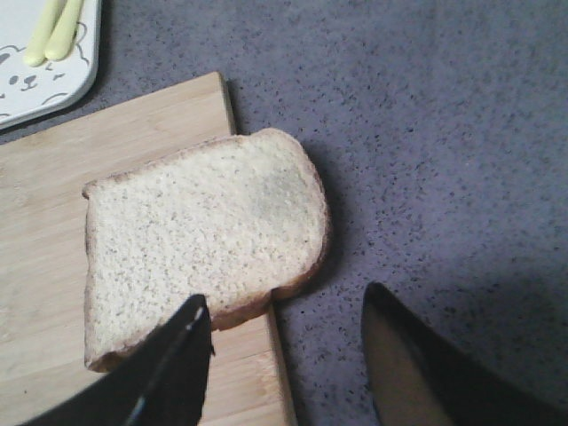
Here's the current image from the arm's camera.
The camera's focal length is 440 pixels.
Prompt: Could you check which is nearer to the camera, pixel (229, 294) or pixel (387, 137)?
Response: pixel (229, 294)

Prompt: Could you check which is nearer to the camera, pixel (400, 168) or pixel (275, 95)?
Response: pixel (400, 168)

Prompt: Could you check which is nearer to the camera, pixel (341, 268) or pixel (501, 413)?
Response: pixel (501, 413)

